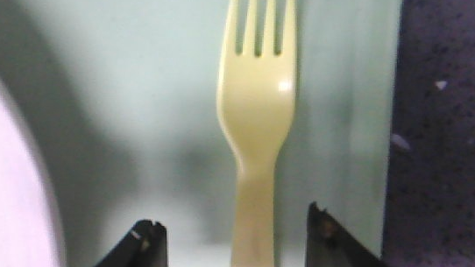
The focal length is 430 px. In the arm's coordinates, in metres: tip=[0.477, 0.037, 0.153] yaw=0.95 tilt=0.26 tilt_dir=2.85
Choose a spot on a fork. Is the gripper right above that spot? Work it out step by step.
Fork: at (257, 80)
Where the gripper would land: (244, 213)
Offset right in the image ~ 0.005 m
Offset up in the image ~ 0.044 m
Image right, in the arm's axes = (cos(yaw), sin(yaw)) = (cos(0.95), sin(0.95)) = (0.582, 0.813)
Image up, in the arm's axes = (-sin(yaw), cos(yaw)) = (-0.813, 0.582)
Move = offset right * image right + offset up * image up = 0.005 * (0.582, 0.813) + 0.044 * (-0.813, 0.582) = (-0.033, 0.030) m
Target = tip + move = (0.477, 0.037) + (-0.033, 0.030) = (0.444, 0.067) m
Length of the move = sqrt((-0.033)**2 + 0.030**2) = 0.045 m
Lined up (within 0.02 m)? 0.045 >= 0.02, so no
